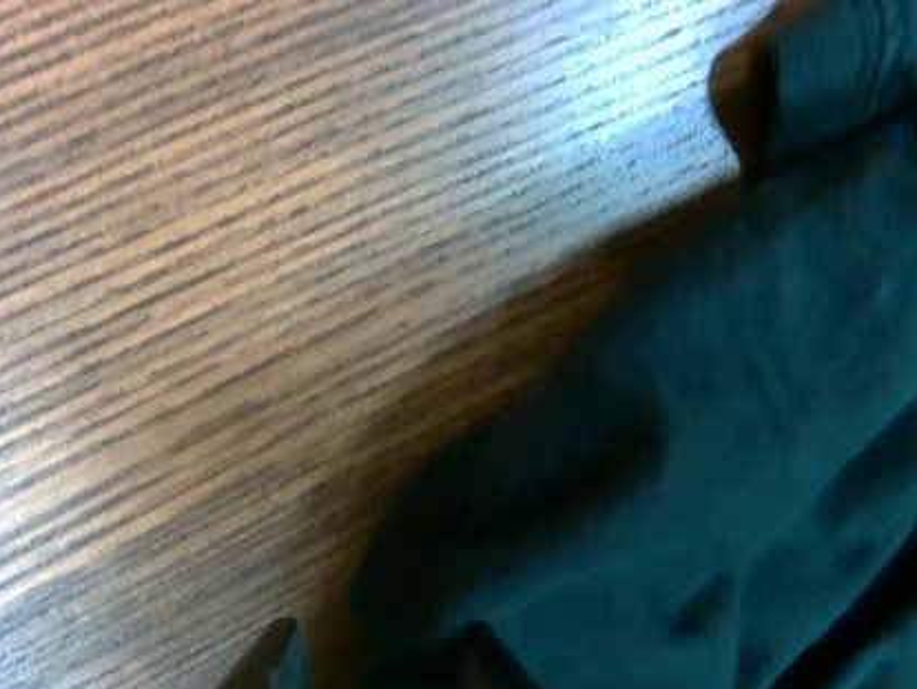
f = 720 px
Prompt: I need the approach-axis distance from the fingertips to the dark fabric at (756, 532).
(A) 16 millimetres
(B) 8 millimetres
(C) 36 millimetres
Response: C

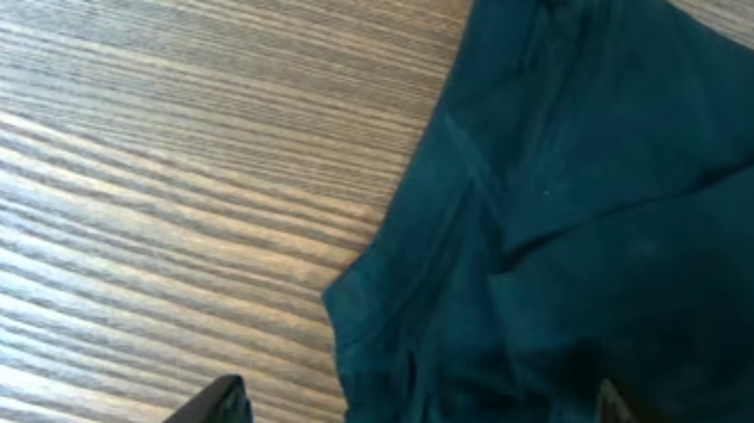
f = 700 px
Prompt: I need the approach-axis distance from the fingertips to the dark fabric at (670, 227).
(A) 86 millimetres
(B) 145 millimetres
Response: B

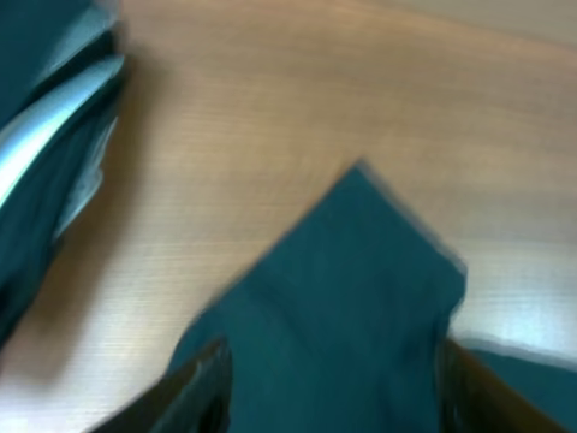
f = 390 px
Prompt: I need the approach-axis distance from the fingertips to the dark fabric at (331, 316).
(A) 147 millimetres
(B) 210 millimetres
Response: A

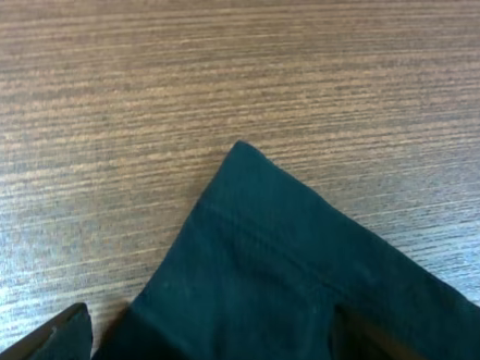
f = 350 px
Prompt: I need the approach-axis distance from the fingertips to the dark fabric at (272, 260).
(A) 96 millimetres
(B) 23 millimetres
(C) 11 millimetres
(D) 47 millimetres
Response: B

